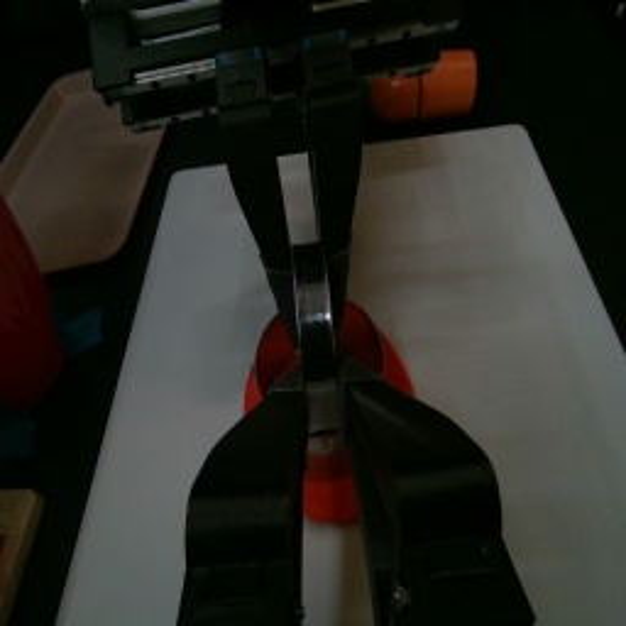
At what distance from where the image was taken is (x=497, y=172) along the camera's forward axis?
0.834 ft

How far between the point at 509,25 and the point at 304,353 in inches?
13.24

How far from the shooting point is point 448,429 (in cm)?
8.7

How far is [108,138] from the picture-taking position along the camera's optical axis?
1.092ft

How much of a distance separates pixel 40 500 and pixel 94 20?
0.168m

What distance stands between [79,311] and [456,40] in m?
0.346

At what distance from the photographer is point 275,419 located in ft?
0.325

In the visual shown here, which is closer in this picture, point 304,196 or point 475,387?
point 475,387

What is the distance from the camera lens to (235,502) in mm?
71

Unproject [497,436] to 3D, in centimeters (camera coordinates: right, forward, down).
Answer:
(8.6, 17.9, 4.2)

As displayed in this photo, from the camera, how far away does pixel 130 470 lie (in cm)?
18.6

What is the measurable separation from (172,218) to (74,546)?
0.529 feet

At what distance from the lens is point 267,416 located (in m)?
0.101

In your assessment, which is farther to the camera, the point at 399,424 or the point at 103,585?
the point at 103,585

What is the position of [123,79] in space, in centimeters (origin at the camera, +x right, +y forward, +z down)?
(-7.2, 14.1, -6.7)

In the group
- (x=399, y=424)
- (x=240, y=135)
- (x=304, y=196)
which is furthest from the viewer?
(x=304, y=196)

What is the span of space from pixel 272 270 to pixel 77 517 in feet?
0.447

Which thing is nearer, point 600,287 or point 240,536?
point 240,536

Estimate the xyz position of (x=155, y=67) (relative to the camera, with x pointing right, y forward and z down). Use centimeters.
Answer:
(-6.0, 14.2, -7.1)

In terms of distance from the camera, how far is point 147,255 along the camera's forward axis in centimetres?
26.0

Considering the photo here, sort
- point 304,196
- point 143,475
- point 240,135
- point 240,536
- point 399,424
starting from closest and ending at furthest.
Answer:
1. point 240,536
2. point 399,424
3. point 240,135
4. point 143,475
5. point 304,196

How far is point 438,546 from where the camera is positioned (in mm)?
71

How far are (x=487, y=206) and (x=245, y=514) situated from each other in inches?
8.88
